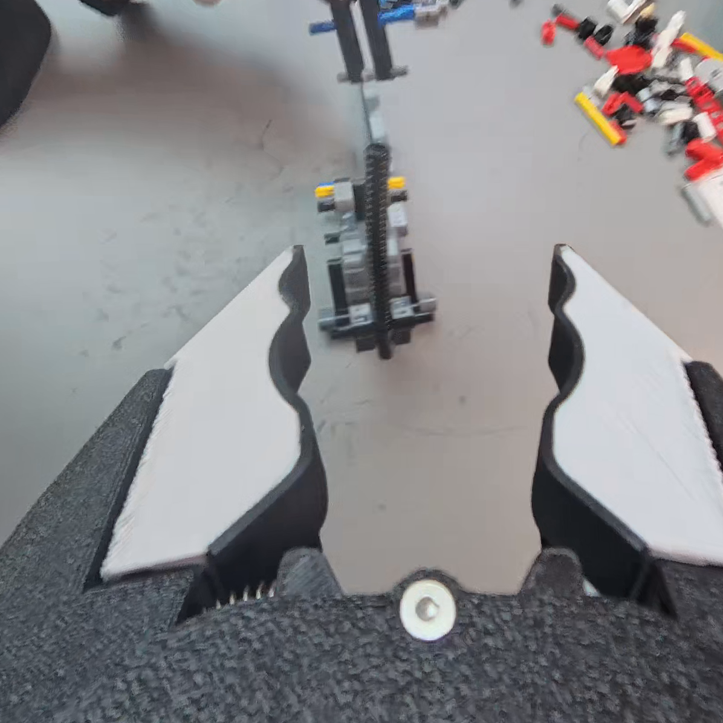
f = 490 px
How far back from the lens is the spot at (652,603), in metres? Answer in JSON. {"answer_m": 0.061}
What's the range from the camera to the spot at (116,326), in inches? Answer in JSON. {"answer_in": 9.8}
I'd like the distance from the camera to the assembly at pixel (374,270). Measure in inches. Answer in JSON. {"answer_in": 6.6}
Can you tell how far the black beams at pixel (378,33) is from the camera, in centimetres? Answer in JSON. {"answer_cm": 21.2}
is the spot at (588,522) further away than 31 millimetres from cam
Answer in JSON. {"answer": true}
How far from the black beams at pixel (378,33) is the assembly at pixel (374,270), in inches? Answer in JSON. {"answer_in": 5.2}
